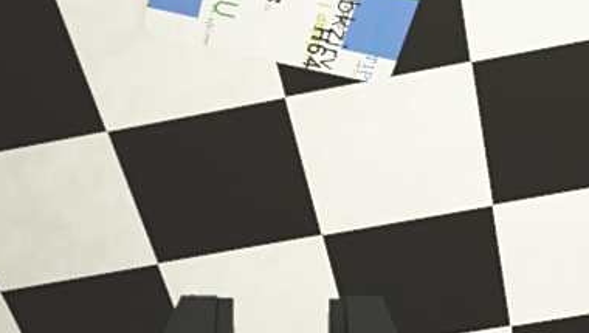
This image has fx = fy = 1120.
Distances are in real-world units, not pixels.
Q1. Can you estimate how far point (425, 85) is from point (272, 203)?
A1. ~4.7 centimeters

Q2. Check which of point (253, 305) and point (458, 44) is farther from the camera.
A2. point (253, 305)

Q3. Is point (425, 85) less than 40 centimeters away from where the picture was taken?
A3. yes

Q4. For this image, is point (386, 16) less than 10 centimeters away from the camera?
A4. no

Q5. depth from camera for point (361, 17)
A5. ~23.2 centimeters

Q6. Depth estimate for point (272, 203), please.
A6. ~26.3 centimeters

